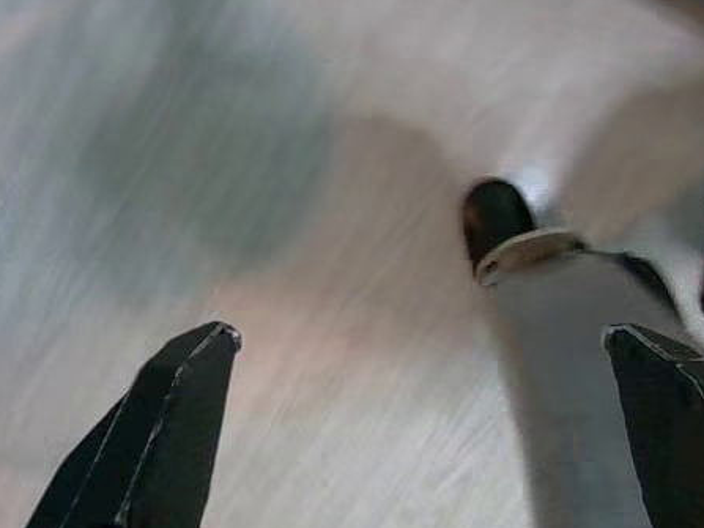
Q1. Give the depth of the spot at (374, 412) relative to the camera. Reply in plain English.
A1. Approximately 70.1 centimeters.

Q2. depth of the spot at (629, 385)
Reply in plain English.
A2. 10.6 centimeters.

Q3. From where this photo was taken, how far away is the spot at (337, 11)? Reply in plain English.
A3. About 60.3 centimeters.

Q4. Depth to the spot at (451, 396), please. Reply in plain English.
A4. I'd estimate 68.7 centimeters.

